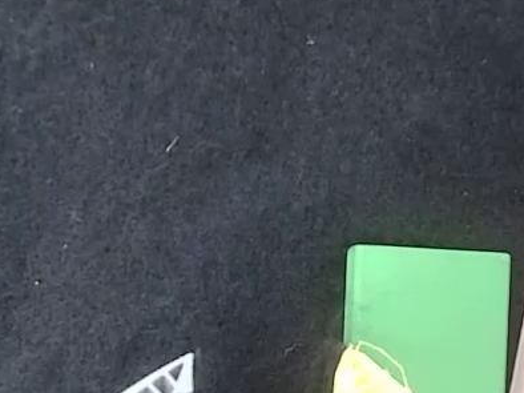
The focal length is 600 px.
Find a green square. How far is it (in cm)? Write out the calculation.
Pixel: (428, 324)
Edge pixels: (344, 324), (509, 330)
Apparent span = sqrt((509 - 344)^2 + (330 - 324)^2) = 165 px
Physical span: about 3.5 cm
Depth = focal length * physical span / apparent span = 600 * 3.5 / 165 = 12.7 cm
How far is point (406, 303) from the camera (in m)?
0.132
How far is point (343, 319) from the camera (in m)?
0.138
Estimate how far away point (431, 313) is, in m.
0.132
